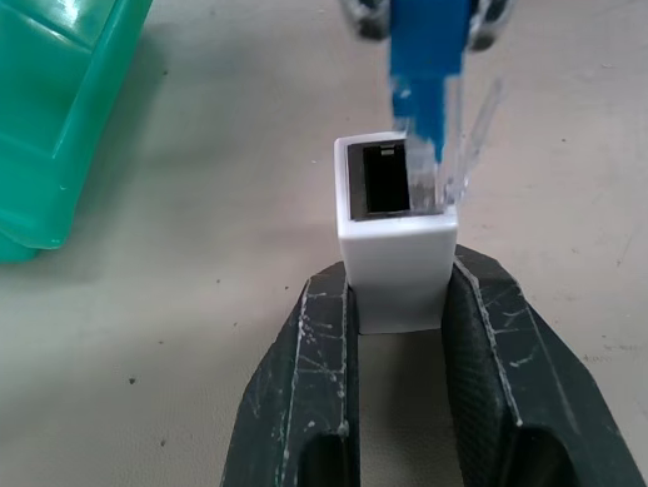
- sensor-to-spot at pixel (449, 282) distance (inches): 3.3
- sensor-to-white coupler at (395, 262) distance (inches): 3.1
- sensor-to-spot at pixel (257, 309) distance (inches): 3.9
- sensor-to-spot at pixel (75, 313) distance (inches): 4.2
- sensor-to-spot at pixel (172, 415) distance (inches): 3.6
